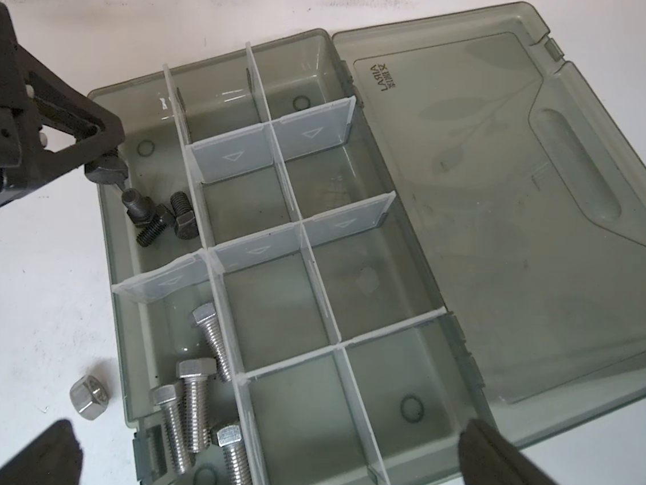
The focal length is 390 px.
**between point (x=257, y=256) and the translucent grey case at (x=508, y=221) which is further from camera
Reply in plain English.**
Given point (x=257, y=256) and the translucent grey case at (x=508, y=221), the farther one from the lens is the translucent grey case at (x=508, y=221).

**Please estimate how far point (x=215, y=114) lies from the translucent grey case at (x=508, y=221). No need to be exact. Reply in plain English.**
The actual distance between point (x=215, y=114) and the translucent grey case at (x=508, y=221) is close to 252 mm.

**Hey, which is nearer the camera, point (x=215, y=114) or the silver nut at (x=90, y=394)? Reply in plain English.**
Between point (x=215, y=114) and the silver nut at (x=90, y=394), the one that comes first in depth is the silver nut at (x=90, y=394).

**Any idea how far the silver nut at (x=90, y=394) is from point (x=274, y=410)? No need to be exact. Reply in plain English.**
Point (x=274, y=410) lies at a distance from the silver nut at (x=90, y=394) of about 120 mm.

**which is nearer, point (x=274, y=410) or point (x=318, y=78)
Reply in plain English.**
Comparing how far point (x=274, y=410) and point (x=318, y=78) are from the camera, the nearer is point (x=274, y=410).

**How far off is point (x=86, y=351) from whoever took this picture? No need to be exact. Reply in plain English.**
In camera coordinates, point (x=86, y=351) has a depth of 261 mm.

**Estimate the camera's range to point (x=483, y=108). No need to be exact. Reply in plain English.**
Measured from the camera, point (x=483, y=108) is 349 mm away.

